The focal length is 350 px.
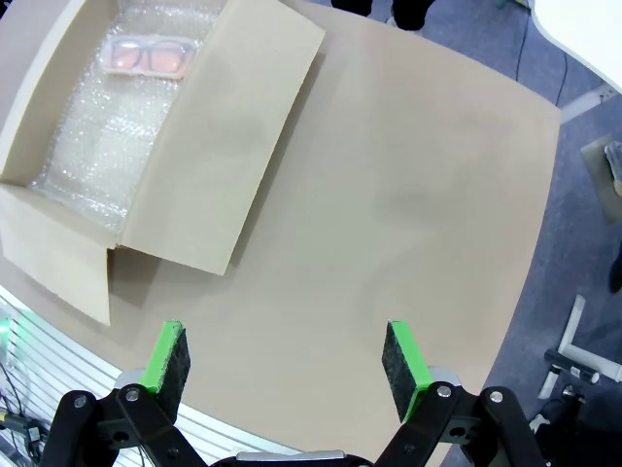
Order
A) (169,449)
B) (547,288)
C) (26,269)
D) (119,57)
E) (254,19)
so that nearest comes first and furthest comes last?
1. (169,449)
2. (254,19)
3. (26,269)
4. (119,57)
5. (547,288)

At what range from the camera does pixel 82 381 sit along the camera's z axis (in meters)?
0.585

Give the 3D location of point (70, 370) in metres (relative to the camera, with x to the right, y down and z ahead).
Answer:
(-0.512, 0.275, 0.586)

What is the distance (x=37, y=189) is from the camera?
41.1 cm

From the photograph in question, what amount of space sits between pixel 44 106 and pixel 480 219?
2.073 ft

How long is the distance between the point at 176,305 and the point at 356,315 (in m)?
0.232

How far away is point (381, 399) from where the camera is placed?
1.385 ft

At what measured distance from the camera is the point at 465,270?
42.0 centimetres

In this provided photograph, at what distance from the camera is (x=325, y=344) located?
42.6 cm

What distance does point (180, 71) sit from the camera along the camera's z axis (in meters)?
0.412

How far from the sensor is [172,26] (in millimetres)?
433

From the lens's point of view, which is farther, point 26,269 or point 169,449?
point 26,269

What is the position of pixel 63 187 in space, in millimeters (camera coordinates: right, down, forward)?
(-374, -80, 435)

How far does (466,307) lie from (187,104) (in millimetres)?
415

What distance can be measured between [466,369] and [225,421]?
33.4 centimetres

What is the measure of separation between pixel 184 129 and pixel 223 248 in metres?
0.141

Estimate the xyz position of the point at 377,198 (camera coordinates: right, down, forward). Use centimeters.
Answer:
(8.1, -5.1, 42.6)

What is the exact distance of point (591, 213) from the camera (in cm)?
125.7

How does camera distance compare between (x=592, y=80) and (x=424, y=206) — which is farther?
(x=592, y=80)

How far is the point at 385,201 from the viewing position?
1.395ft

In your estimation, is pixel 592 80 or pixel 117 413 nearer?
pixel 117 413

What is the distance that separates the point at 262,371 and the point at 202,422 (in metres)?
0.194

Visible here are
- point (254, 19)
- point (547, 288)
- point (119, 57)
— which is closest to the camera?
point (254, 19)
